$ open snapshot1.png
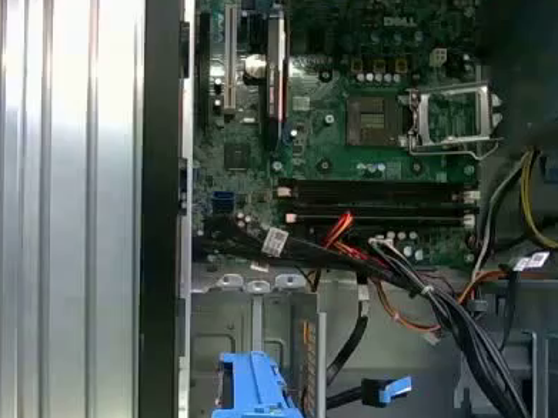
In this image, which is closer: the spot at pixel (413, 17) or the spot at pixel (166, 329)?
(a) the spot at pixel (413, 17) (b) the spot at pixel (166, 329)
(b)
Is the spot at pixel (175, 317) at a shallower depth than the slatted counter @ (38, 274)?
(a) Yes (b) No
(a)
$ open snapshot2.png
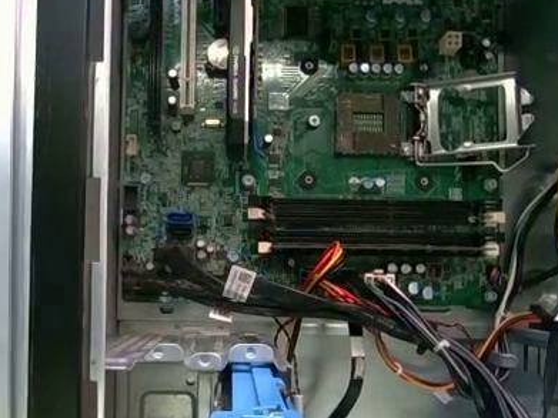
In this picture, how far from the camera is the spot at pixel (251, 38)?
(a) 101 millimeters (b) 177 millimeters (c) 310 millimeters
(c)
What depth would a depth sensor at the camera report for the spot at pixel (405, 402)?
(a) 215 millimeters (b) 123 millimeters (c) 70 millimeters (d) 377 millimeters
(d)
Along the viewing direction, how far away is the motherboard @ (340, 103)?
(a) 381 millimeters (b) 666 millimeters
(a)
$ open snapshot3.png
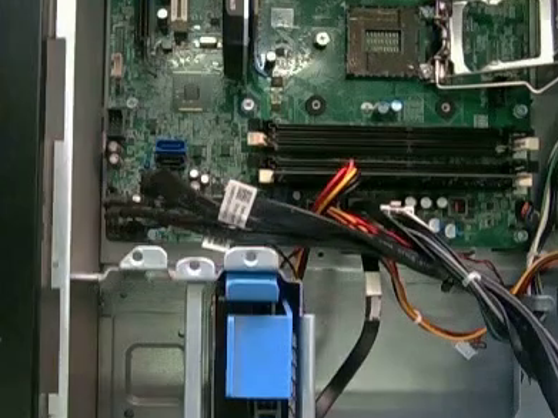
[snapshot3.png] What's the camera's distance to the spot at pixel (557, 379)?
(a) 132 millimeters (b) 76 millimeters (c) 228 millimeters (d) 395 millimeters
(c)
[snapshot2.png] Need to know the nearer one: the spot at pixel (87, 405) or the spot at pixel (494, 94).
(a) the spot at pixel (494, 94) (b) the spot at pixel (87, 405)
(b)
